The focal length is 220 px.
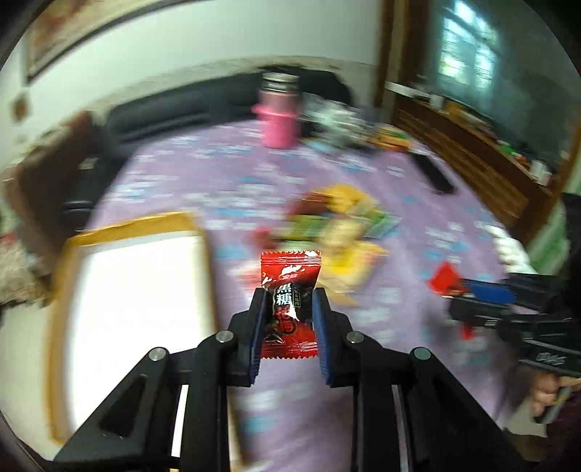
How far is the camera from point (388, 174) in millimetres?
442

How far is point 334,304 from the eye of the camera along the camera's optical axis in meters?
0.245

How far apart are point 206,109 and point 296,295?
1.419 metres

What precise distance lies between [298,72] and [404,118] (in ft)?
2.553

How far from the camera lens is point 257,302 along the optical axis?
10.7 cm

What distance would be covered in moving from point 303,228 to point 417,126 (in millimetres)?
1238

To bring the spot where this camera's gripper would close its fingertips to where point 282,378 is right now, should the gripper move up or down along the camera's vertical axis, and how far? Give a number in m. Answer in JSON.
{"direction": "down", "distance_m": 0.101}

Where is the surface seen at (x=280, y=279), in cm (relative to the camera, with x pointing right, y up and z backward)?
(-0.5, -2.4, -13.0)

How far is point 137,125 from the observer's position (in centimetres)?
104.3

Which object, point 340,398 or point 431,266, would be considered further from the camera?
point 431,266

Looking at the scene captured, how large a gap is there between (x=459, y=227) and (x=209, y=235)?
44.6cm

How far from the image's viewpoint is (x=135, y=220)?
0.269 metres

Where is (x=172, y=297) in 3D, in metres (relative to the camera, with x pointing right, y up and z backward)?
(-0.140, -0.071, -0.238)

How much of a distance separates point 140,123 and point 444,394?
161.1 cm

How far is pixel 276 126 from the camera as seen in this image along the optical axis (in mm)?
456

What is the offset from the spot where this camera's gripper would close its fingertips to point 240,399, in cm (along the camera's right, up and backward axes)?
(-4.5, -11.8, -3.8)

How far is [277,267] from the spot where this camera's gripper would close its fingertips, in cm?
1.9

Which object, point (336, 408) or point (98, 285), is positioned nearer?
point (336, 408)

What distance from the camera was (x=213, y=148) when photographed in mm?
518

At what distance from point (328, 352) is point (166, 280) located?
0.250 meters

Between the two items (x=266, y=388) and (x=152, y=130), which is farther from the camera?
(x=152, y=130)

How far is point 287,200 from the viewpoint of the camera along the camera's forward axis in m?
0.367

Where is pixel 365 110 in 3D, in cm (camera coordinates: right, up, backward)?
(18.6, 31.0, -44.8)

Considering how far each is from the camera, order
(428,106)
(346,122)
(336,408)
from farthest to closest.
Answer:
1. (428,106)
2. (346,122)
3. (336,408)

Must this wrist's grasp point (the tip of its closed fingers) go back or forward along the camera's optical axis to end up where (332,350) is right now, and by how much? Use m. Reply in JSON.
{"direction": "back", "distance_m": 0.057}

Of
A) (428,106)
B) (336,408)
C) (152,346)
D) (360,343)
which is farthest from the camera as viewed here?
(428,106)

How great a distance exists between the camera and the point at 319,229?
0.286 meters
